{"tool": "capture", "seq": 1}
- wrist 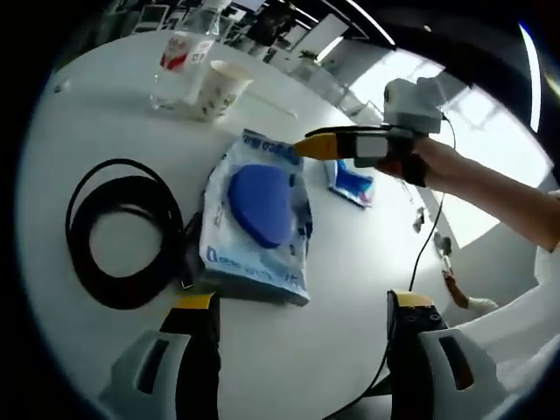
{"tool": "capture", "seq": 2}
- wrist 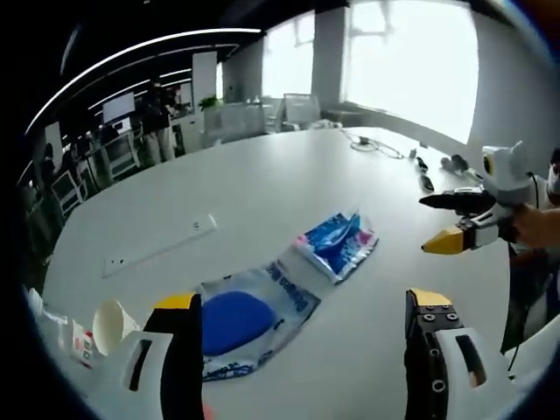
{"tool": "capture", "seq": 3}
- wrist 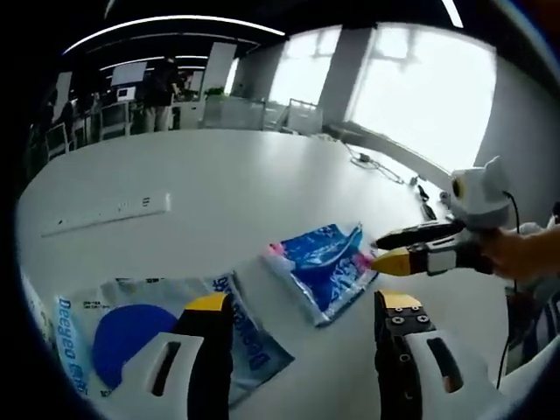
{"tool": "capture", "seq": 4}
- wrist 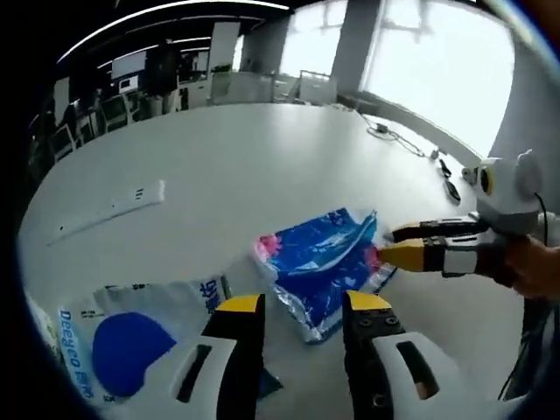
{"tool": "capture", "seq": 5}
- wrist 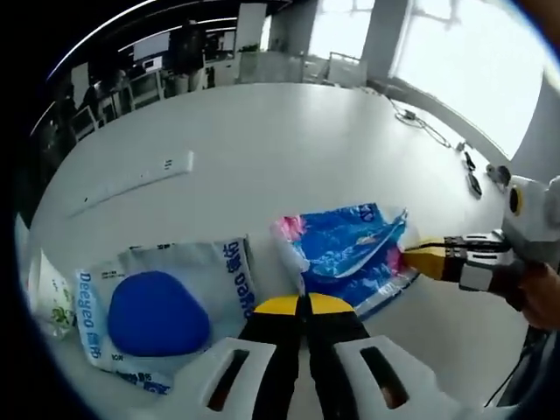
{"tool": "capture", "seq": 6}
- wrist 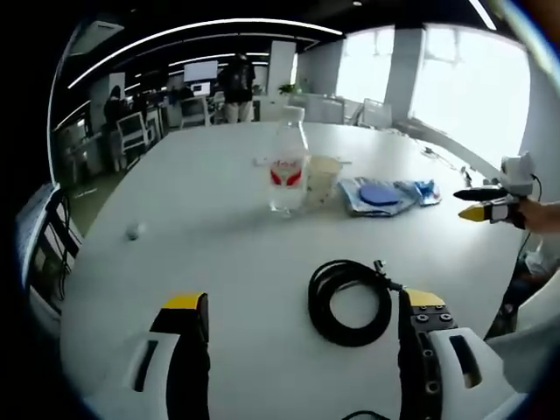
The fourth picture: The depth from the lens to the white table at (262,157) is 12.5 in.
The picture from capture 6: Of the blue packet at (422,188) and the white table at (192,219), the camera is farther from the blue packet.
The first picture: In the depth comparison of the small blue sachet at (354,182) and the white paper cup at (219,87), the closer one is the white paper cup.
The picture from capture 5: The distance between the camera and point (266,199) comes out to 8.1 in.
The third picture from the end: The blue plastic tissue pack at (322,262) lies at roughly 6.5 in from the camera.
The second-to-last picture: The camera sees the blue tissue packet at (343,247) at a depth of 5.9 in.
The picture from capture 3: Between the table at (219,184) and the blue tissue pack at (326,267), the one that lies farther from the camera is the table.
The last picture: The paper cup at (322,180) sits 11.8 in from the camera.
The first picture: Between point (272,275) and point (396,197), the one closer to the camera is point (272,275).
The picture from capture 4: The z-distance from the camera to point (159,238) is 6.2 in.
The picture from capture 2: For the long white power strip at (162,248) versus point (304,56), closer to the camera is the long white power strip at (162,248).
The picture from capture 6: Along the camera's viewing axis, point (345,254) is 10.4 in out.
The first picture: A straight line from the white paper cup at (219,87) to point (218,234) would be 7.1 in long.
